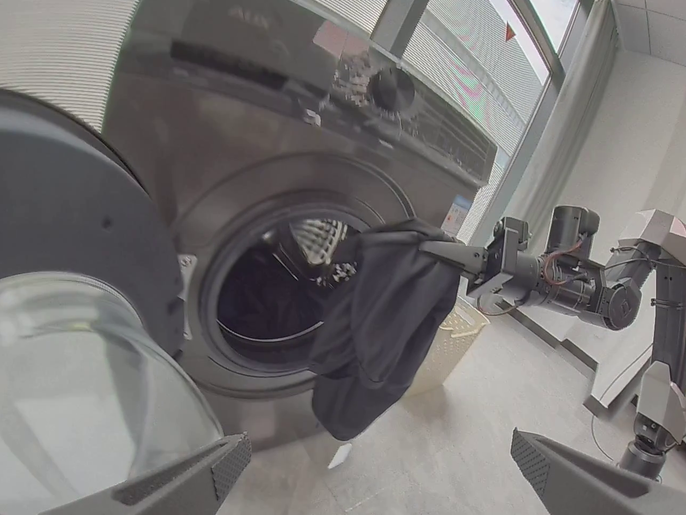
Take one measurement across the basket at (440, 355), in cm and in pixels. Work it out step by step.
True span ≈ 44.7 cm
Endpoints: (410, 397), (475, 308)
Apparent span = √((475 − 410)² + (397 − 308)²) = 110 px
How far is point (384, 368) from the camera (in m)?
0.31
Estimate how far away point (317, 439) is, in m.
0.72
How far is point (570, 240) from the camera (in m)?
0.27
